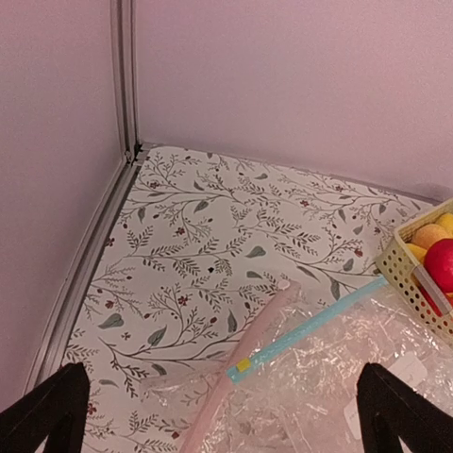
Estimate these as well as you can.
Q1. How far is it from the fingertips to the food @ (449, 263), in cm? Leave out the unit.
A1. 39.1

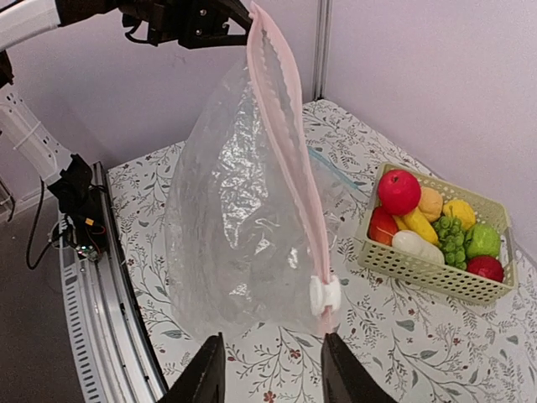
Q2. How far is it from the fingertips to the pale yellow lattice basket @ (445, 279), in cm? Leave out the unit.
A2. 41.0

